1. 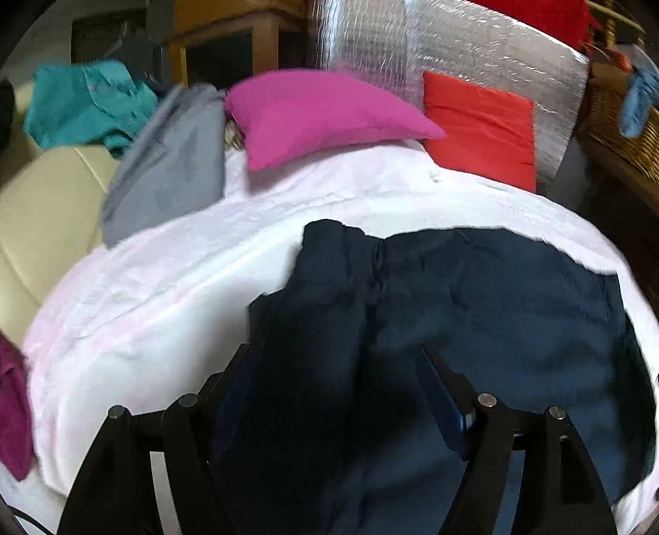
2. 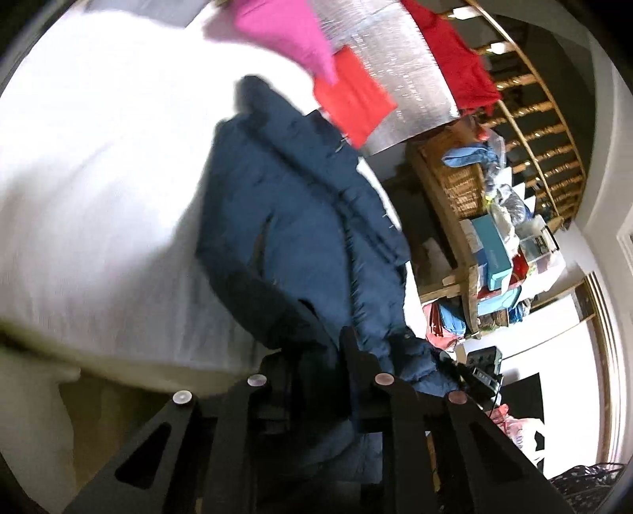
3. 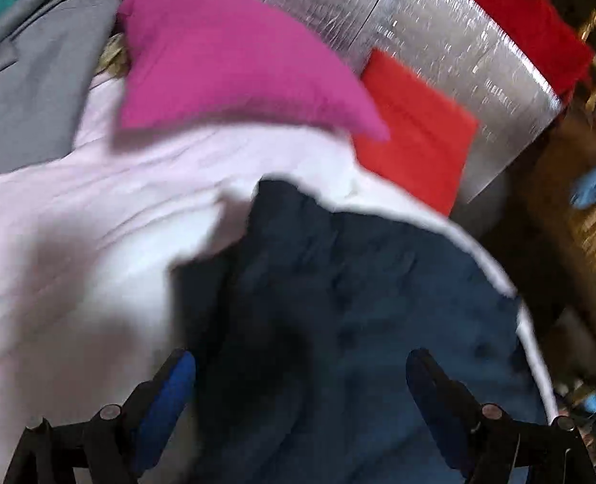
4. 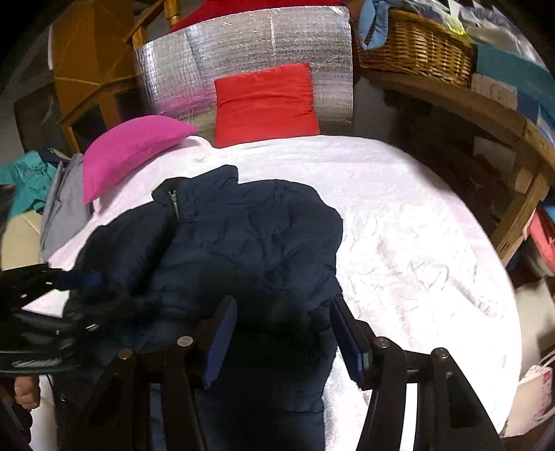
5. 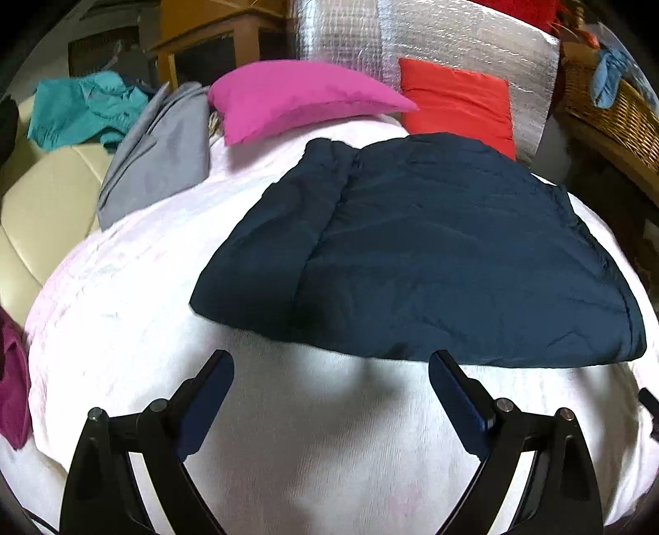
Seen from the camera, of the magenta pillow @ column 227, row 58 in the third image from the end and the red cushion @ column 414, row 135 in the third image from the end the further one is the red cushion.
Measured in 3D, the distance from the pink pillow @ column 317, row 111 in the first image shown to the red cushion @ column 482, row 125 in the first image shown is 22 inches.
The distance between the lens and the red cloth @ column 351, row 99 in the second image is 32 inches.
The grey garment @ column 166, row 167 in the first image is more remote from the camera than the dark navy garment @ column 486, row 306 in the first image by 9 inches.
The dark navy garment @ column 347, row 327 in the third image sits 8 inches from the camera.
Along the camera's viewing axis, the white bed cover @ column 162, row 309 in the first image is 10 inches out.
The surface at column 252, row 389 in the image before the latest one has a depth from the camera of 6 inches.
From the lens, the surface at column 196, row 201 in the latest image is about 15 inches away.
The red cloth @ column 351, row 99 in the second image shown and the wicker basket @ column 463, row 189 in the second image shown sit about 24 inches from each other.
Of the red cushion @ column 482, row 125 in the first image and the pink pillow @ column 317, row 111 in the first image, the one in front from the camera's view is the pink pillow.
